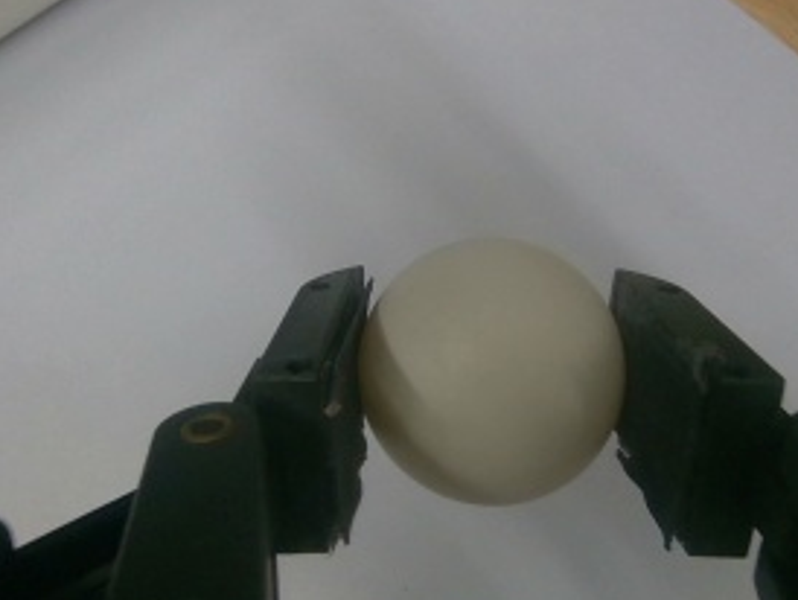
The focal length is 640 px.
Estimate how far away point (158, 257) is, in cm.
21.7
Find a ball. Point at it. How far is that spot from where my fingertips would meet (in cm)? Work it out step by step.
Where the fingertips would meet: at (474, 324), depth ≈ 11.2 cm
Ball: at (493, 368), depth ≈ 7.5 cm
Ahead = object depth - fingertip depth = 7.5 - 11.2 = -3.7 cm
Right of the fingertips ≈ -0.1 cm
Down from the fingertips ≈ 0.3 cm
Total distance = √(ahead² + right² + down²) = √((-3.7)² + (-0.1)² + 0.3²) = 3.7 cm
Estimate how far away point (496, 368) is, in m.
0.075
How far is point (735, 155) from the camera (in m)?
0.237
